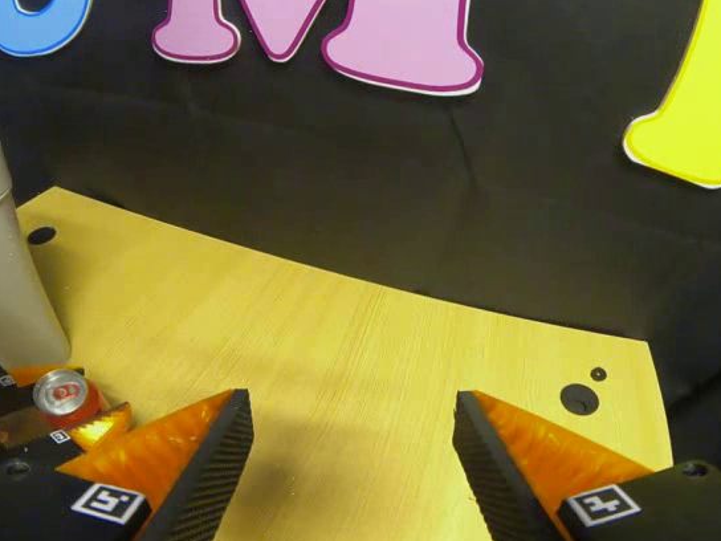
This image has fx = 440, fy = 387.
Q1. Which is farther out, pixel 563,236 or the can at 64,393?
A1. pixel 563,236

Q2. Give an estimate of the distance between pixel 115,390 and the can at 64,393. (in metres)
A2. 0.131 metres

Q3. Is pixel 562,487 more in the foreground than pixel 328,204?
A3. yes

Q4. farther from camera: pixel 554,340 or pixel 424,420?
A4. pixel 554,340

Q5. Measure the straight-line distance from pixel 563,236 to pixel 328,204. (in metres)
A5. 0.283 metres

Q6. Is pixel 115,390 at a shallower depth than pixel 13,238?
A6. no

